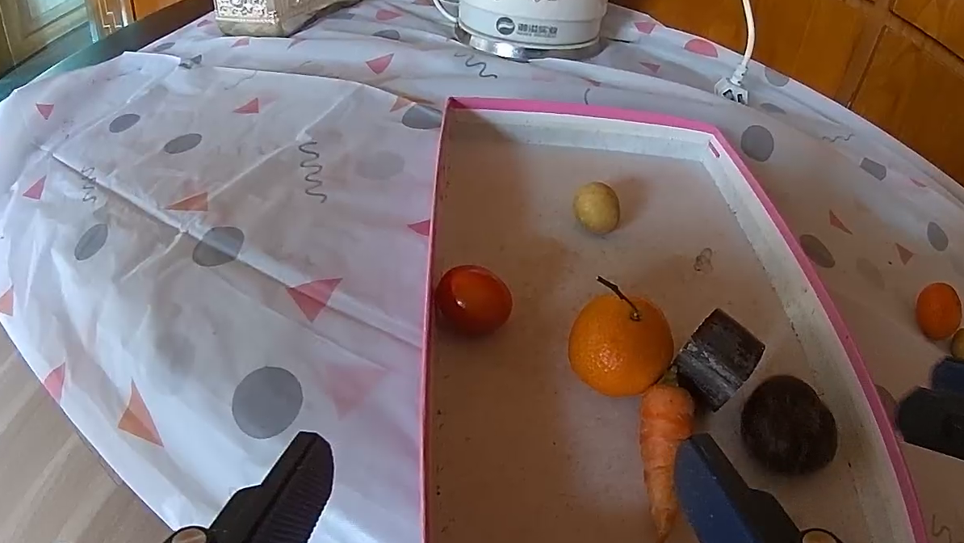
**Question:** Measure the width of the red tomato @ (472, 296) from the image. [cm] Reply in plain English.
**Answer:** A gripper closing on the red tomato @ (472, 296) needs an opening of about 3.0 cm.

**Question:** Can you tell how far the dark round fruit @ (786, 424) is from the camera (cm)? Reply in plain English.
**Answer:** From where the picture was taken, the dark round fruit @ (786, 424) is about 16.4 cm away.

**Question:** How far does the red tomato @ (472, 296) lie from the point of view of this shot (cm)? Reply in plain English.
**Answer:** From the lens, the red tomato @ (472, 296) is about 19.0 cm away.

